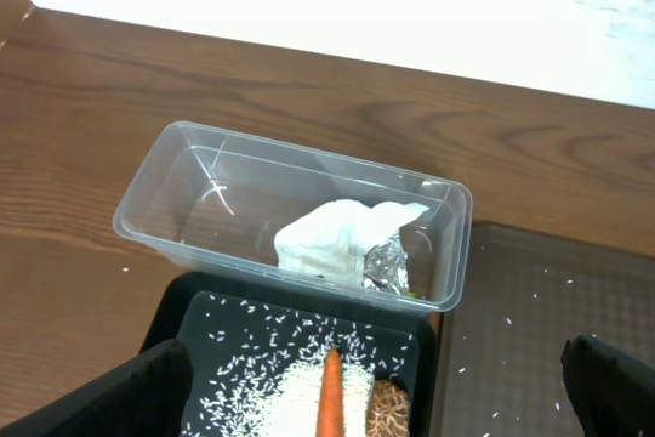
Query: How far is it from the fingertips to the tub @ (158, 199)?
(A) 264 mm (B) 378 mm (C) 185 mm (D) 542 mm
Result: B
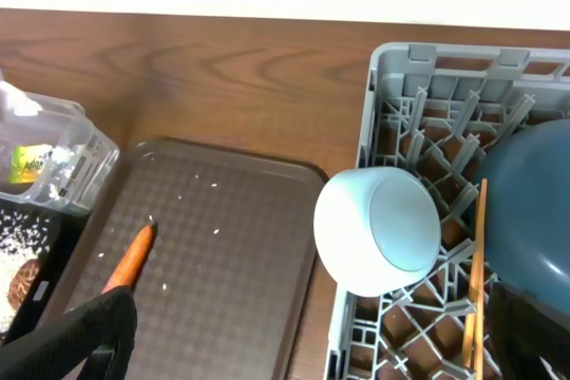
Query: How far is it from the fingertips to the dark-blue plate @ (569, 211)?
(A) 297 mm (B) 587 mm (C) 151 mm
Result: A
